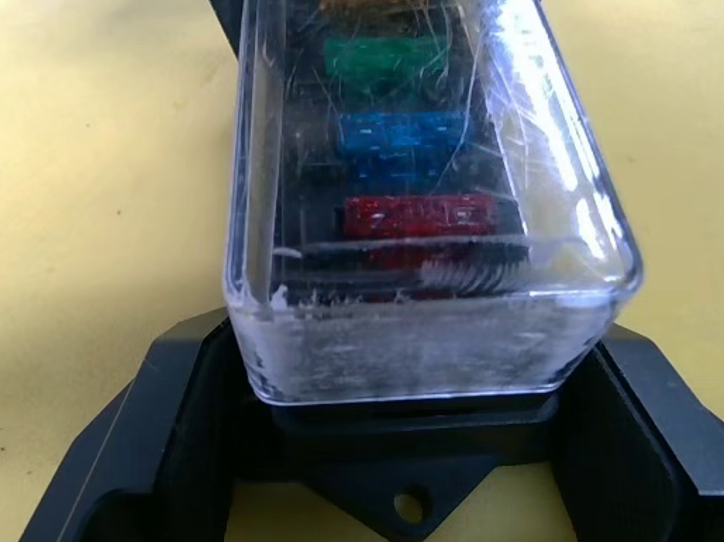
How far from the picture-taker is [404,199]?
6.6 cm

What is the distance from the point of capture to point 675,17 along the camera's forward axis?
161mm

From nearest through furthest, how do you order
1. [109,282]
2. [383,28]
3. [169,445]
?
[169,445], [383,28], [109,282]

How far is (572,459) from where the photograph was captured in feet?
0.255

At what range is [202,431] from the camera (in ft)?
0.217

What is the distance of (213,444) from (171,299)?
4.0 centimetres

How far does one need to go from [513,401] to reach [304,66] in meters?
0.054

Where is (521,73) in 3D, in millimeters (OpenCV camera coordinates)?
(22, -27, 77)

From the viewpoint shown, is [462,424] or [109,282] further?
[109,282]

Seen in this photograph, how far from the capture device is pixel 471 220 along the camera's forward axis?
0.210 ft

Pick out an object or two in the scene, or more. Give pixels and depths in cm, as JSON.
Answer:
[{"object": "fuse box", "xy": [409, 475], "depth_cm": 7.9}]

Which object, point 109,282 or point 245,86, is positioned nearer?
point 245,86

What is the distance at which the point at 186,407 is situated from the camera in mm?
64

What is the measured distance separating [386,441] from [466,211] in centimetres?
3.2

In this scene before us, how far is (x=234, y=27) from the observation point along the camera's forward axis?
9.2cm

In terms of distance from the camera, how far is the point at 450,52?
81mm

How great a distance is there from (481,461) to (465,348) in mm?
27

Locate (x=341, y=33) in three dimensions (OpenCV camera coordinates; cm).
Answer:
(-0.3, -3.5, 8.1)
